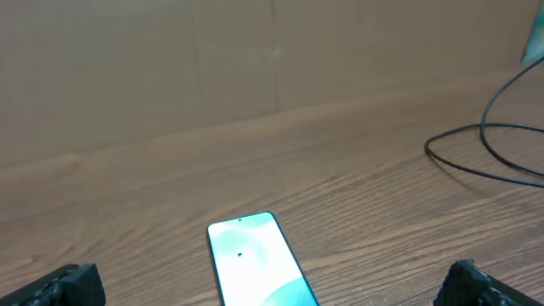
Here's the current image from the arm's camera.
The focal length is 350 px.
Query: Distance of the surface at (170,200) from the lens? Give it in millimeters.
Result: ~426mm.
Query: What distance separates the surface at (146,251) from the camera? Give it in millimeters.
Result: ~349mm.
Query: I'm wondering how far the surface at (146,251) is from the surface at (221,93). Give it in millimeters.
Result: ~348mm.
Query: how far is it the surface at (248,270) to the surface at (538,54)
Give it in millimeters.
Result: ~1004mm.
